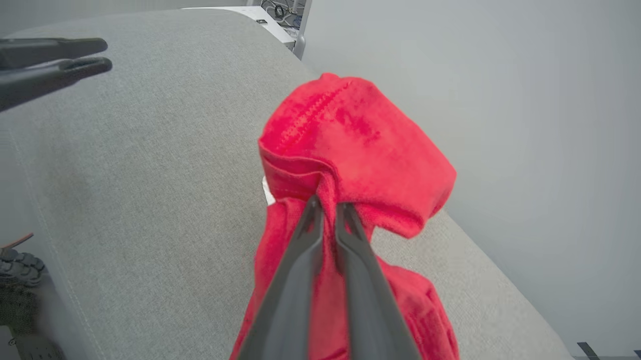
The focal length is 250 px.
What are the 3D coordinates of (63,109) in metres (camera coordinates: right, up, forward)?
(-0.366, 0.101, 0.330)

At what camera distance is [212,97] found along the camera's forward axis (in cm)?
40.5

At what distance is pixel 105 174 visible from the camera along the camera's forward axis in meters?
0.303

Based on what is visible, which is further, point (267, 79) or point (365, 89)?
point (267, 79)

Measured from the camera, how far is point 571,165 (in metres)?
0.413

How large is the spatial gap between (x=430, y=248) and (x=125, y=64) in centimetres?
58.4

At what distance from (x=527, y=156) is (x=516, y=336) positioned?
1.048 feet

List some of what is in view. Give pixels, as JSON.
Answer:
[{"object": "garment", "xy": [346, 145]}]

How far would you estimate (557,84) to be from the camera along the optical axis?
38.9cm

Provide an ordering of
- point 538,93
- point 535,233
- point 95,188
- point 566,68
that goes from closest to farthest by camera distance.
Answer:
point 95,188 < point 566,68 < point 538,93 < point 535,233

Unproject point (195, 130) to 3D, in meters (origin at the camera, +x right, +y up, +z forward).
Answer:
(-0.186, 0.073, 0.362)

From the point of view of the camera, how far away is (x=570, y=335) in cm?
51.0

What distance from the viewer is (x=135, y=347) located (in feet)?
0.771

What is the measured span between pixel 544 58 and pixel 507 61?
5.5cm

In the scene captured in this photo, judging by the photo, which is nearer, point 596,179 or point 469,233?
point 596,179

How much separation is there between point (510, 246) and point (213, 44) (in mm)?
778

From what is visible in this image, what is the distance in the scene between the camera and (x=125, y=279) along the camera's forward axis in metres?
0.258

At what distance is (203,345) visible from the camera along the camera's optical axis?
0.246 meters
